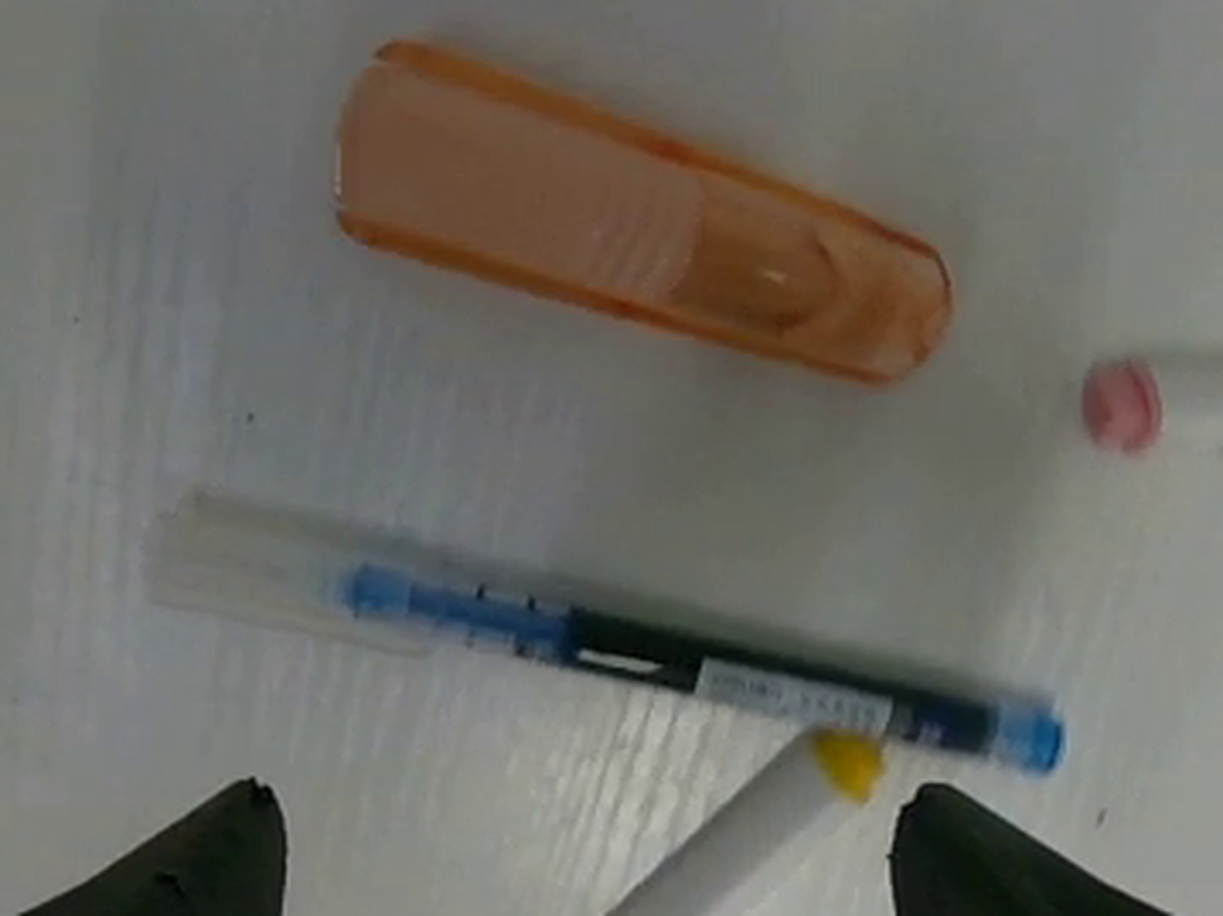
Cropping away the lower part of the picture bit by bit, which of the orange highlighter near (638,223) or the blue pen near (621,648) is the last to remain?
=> The orange highlighter.
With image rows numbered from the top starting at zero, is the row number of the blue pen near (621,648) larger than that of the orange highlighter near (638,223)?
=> Yes.
